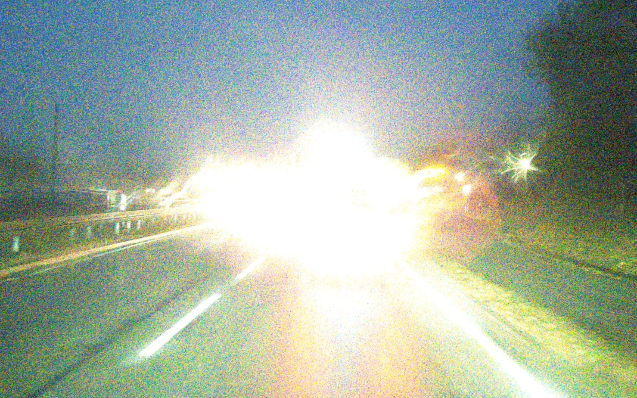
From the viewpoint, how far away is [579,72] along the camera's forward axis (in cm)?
2806

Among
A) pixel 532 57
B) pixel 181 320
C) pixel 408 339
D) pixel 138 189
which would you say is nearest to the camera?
pixel 408 339

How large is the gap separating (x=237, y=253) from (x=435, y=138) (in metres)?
62.5

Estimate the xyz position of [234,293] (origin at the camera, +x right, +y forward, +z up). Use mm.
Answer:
(-1317, 11008, -1415)

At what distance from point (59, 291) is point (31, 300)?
101 cm

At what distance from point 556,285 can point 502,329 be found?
359 centimetres

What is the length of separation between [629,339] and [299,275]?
5.94 metres

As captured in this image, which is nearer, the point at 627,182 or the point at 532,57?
the point at 627,182

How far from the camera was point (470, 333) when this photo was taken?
26.4 ft

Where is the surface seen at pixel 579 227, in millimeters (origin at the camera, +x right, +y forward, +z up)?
(8940, 23544, -934)

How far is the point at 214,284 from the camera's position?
12041 mm

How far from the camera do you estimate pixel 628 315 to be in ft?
27.5

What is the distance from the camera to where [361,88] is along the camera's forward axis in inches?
3071

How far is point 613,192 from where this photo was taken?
21.0 metres

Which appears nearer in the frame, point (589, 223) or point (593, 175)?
point (589, 223)

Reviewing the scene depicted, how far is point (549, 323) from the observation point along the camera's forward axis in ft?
25.3

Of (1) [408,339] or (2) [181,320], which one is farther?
(2) [181,320]

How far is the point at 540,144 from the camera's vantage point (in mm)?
46844

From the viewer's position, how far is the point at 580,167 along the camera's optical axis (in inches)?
1077

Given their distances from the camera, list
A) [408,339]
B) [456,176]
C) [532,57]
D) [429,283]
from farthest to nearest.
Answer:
1. [456,176]
2. [532,57]
3. [429,283]
4. [408,339]

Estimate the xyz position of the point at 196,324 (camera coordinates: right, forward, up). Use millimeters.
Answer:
(-1446, 8330, -1423)

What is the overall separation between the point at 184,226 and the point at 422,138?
53429 mm

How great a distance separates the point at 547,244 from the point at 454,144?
156 ft
